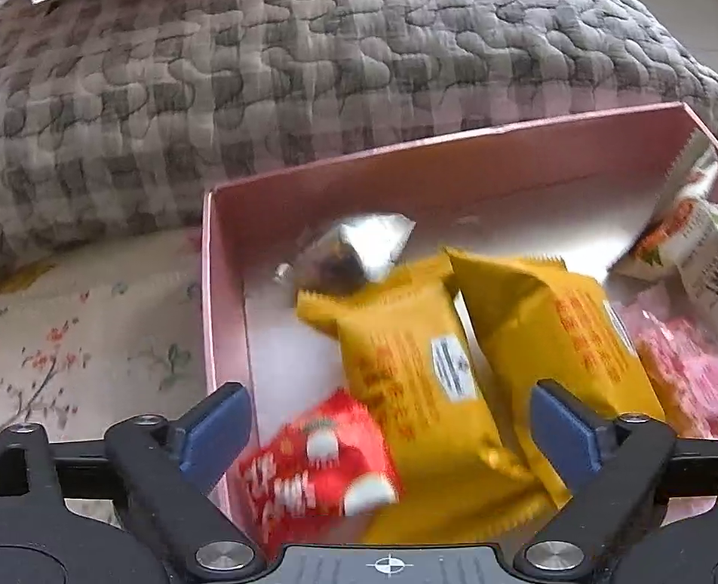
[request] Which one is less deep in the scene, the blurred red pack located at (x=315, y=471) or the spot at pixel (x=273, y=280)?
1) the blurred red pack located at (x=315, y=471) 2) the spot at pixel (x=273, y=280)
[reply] 1
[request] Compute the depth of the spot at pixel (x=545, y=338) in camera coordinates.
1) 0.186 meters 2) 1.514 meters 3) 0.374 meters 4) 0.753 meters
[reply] 1
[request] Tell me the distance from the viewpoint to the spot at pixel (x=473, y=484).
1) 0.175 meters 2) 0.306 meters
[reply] 1
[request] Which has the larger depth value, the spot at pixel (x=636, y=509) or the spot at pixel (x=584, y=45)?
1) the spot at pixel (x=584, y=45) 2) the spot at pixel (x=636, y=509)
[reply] 1
